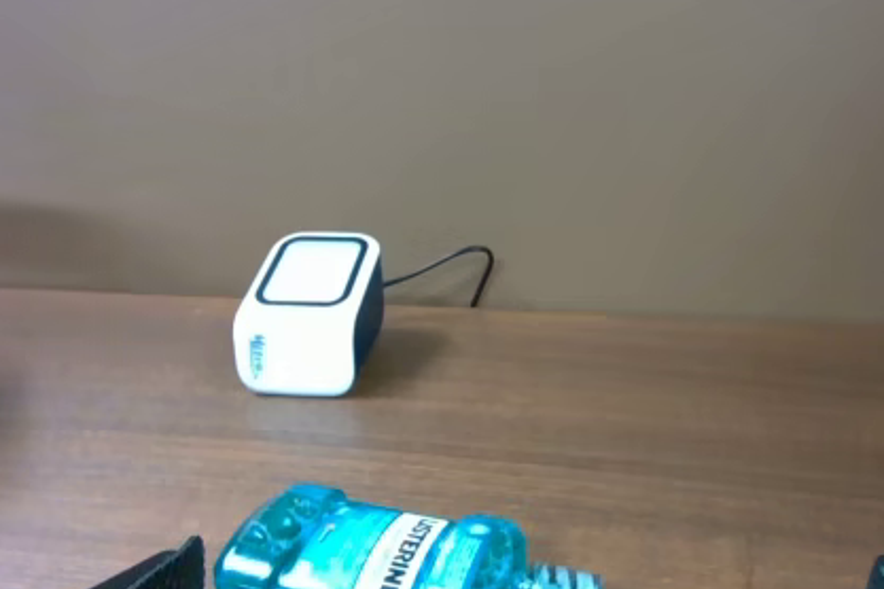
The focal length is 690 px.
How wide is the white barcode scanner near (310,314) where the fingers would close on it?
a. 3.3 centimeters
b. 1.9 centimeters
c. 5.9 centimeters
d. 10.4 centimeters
d. 10.4 centimeters
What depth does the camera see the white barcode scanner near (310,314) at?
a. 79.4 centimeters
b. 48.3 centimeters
b. 48.3 centimeters
